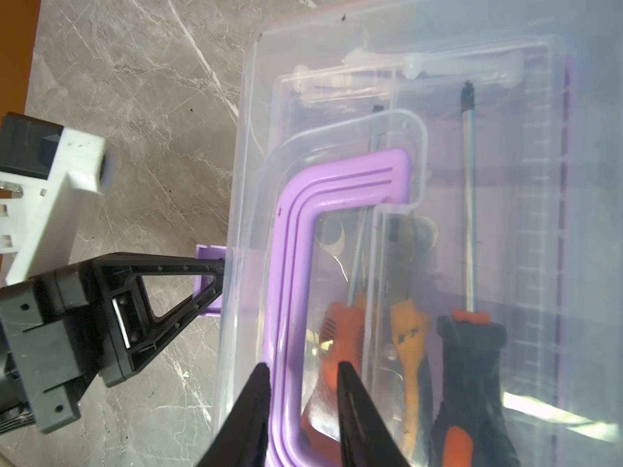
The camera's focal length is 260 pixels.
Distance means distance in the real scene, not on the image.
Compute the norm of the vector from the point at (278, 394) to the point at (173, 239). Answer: 0.238 metres.
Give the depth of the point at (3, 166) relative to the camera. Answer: 0.131 metres.
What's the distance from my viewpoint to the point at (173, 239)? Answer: 0.289 metres.
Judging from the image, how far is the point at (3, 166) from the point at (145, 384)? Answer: 0.252 metres.
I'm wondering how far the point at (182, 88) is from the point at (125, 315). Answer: 0.255 metres.
